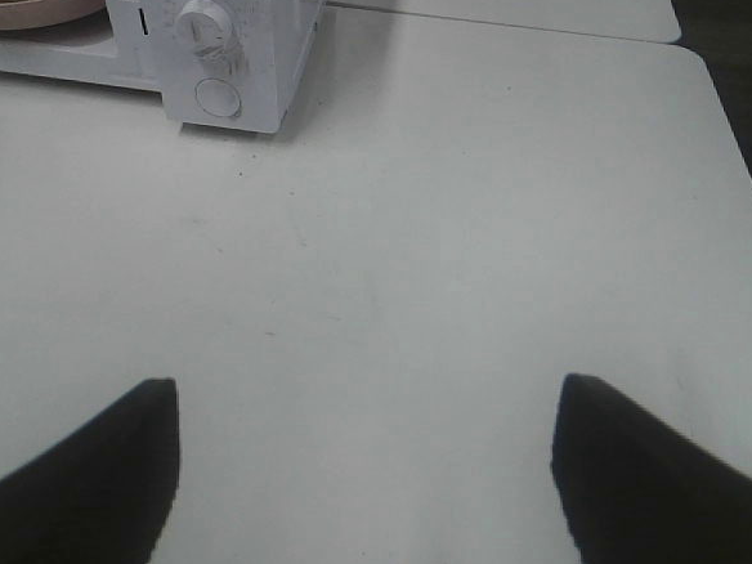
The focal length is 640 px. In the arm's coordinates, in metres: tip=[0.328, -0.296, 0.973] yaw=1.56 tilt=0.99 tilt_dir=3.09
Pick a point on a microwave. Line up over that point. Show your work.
Microwave: at (218, 41)
Spot straight below the gripper: below the picture
Gap right in the picture ≈ -0.088 m
Gap up in the picture ≈ 0.341 m
Picture right, in the arm's axes = (cos(yaw), sin(yaw)) = (cos(1.56), sin(1.56)) = (0.011, 1.000)
Picture up, in the arm's axes = (-sin(yaw), cos(yaw)) = (-1.000, 0.011)
Move = gap right × picture right + gap up × picture up = -0.088 × (0.011, 1.000) + 0.341 × (-1.000, 0.011) = (-0.342, -0.084) m
Target = tip + move = (0.328, -0.296) + (-0.342, -0.084) = (-0.014, -0.380) m
Length of the move = √((-0.342)² + (-0.084)²) = 0.352 m
Already lined up (within 0.02 m)? 0.352 ≥ 0.02, so no
